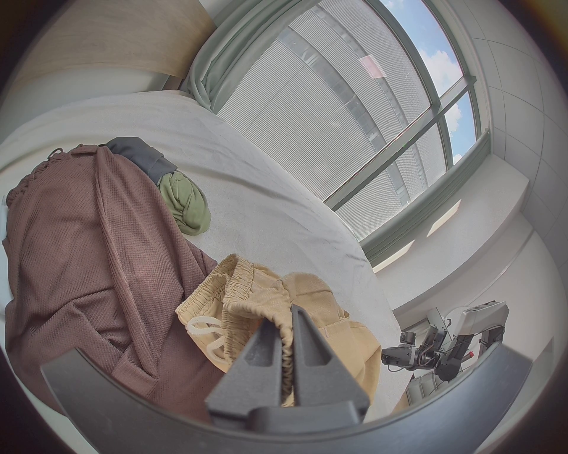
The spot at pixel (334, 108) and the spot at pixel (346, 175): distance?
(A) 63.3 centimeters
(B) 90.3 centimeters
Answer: A
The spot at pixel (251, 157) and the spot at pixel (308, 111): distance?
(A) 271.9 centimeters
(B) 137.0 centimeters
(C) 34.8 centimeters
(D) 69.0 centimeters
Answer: D
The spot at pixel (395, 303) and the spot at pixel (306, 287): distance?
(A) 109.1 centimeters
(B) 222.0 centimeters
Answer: B
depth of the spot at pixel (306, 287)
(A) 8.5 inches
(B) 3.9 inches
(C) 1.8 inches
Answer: B
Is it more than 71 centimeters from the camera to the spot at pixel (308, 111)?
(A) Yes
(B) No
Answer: A
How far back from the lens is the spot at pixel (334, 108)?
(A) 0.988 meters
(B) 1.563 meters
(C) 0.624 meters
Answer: A
